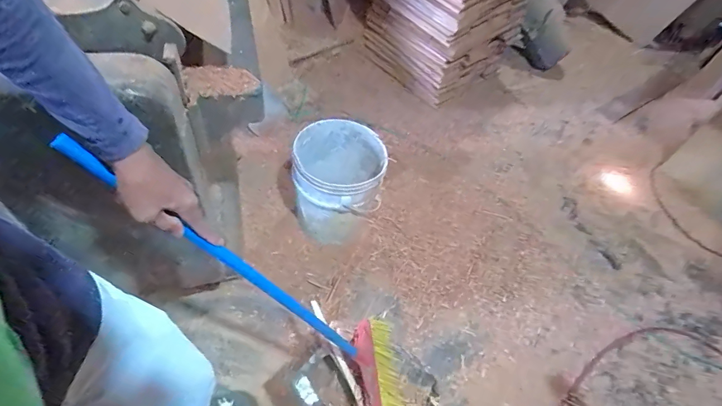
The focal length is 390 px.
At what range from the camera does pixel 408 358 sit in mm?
1012

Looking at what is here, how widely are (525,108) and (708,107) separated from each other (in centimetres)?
86.8

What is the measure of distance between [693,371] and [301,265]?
1.496 meters

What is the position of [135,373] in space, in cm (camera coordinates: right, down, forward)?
(-35.3, 26.8, 60.6)

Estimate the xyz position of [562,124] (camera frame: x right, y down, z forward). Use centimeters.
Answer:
(113.0, -43.9, 216.7)

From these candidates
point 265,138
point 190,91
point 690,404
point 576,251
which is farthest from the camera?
point 265,138

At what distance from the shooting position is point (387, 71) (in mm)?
2435

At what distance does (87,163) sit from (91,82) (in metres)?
0.100

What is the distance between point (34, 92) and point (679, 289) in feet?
6.975

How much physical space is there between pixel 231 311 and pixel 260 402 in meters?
0.315

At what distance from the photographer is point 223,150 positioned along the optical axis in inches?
57.37

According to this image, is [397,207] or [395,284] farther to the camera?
[397,207]

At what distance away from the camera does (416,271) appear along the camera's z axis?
1516 mm

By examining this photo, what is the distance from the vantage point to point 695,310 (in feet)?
5.164

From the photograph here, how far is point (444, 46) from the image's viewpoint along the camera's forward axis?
194.9 cm

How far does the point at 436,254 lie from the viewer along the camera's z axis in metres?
1.580

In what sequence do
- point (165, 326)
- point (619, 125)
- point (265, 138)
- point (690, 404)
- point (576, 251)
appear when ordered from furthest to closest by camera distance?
point (619, 125) → point (265, 138) → point (576, 251) → point (690, 404) → point (165, 326)

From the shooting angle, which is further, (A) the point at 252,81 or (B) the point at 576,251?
(B) the point at 576,251

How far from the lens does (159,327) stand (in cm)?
63.0

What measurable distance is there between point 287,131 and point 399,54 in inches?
33.46

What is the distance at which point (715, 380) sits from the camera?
1.392 m

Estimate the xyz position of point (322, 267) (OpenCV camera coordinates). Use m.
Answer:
(-0.146, 0.248, 1.477)

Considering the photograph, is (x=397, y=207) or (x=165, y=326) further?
(x=397, y=207)
